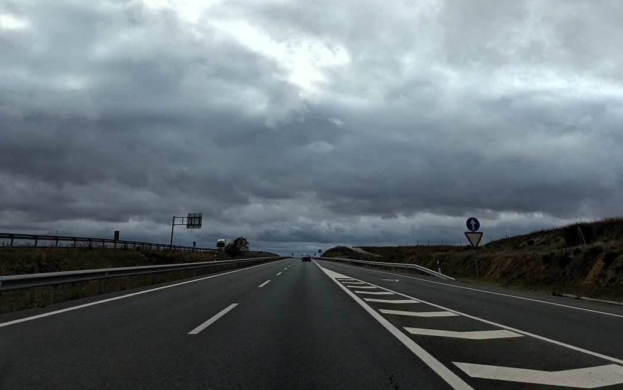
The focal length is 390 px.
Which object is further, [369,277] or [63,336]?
[369,277]

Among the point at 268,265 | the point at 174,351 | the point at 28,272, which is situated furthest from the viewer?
the point at 268,265

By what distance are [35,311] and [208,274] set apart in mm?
16229

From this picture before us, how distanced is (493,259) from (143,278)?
2320 cm

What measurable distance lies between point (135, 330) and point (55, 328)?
153 cm

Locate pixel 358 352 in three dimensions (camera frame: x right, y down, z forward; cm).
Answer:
(68, 230, 564)

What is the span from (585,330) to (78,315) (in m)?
10.5

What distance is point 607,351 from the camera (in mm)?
5915

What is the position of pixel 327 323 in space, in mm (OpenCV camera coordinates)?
(334, 2653, 7996)

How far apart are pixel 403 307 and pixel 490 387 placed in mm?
6496

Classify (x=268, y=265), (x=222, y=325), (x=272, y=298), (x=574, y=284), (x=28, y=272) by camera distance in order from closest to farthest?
(x=222, y=325) → (x=272, y=298) → (x=574, y=284) → (x=28, y=272) → (x=268, y=265)

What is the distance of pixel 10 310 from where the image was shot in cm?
956

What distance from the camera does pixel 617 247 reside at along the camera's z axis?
17925mm

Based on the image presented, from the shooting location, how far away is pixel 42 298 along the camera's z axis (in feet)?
39.4

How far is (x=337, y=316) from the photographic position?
881cm

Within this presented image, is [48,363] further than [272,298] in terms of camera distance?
No

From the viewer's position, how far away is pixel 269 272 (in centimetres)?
2736

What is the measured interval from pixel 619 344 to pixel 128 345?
7893 mm

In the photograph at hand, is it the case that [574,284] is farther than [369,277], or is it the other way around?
[369,277]

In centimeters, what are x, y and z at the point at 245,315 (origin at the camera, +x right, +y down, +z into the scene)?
(-149, 272, 867)

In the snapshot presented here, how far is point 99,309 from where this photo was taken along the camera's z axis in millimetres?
9270

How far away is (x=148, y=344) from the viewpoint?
5.99 metres

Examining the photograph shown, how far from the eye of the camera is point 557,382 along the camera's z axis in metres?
4.42
